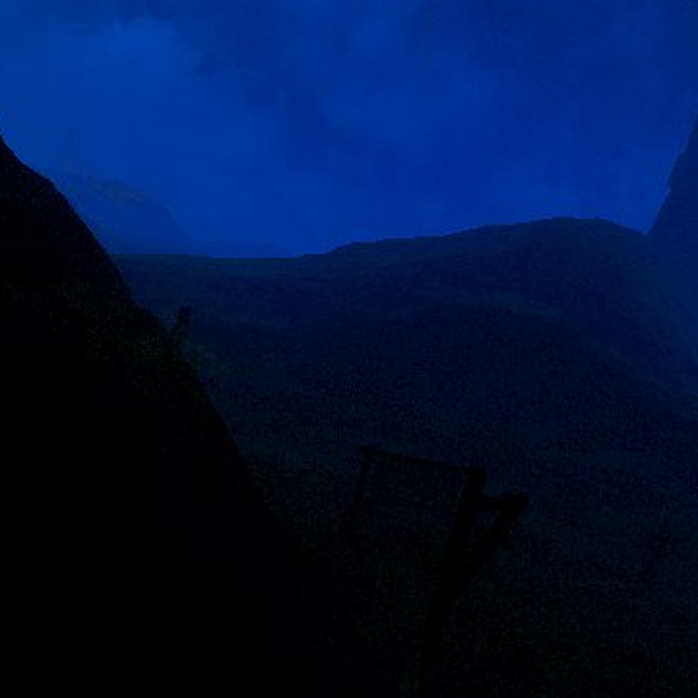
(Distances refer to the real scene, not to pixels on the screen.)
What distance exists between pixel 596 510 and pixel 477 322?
17.2 metres

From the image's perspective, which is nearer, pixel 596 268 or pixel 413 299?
pixel 413 299

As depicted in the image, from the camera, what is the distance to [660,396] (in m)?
36.0

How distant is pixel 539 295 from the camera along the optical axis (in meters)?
49.4

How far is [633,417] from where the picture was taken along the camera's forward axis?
109 ft

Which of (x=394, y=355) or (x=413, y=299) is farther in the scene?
(x=413, y=299)

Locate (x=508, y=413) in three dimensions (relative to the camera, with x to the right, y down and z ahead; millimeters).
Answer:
(9486, 3833, 35945)

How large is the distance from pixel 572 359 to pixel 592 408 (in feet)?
14.4

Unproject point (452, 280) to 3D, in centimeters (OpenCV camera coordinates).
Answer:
(876, -578, 5241)

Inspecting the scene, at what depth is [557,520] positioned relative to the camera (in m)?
23.6

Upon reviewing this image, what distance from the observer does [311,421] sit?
1206 inches

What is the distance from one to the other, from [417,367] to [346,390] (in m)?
5.31

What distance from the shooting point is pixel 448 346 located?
127 feet

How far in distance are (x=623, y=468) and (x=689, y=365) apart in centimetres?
2441

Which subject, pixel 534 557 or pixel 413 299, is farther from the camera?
pixel 413 299

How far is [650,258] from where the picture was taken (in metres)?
64.6

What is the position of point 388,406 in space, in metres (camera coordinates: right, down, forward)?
(2.17, 3.13, 33.78)

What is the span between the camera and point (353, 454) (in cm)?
2714

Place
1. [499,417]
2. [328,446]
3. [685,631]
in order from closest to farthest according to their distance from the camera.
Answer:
1. [685,631]
2. [328,446]
3. [499,417]

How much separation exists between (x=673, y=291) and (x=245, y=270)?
45.1 metres

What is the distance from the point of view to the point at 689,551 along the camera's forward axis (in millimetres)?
21793

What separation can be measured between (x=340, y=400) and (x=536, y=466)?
1054 centimetres

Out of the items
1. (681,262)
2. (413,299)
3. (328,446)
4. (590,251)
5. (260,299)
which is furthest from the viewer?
(681,262)
